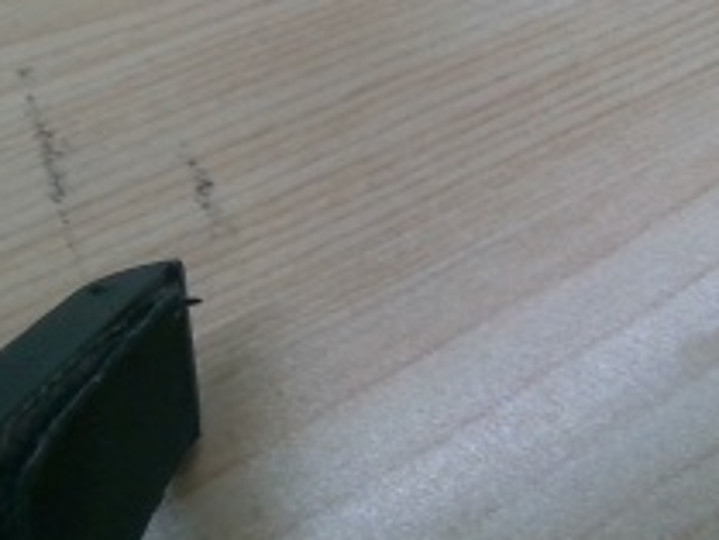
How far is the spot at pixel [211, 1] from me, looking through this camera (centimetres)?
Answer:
Somewhere near 13.6 cm.
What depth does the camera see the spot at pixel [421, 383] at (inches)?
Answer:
4.0 in.
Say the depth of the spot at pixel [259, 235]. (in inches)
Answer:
Maybe 4.5 in.
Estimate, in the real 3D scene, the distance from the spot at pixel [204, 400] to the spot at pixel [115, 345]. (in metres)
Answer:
About 0.034 m.
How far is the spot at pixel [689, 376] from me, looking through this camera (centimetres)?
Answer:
That's 9.7 cm.
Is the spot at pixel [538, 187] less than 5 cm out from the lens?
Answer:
No
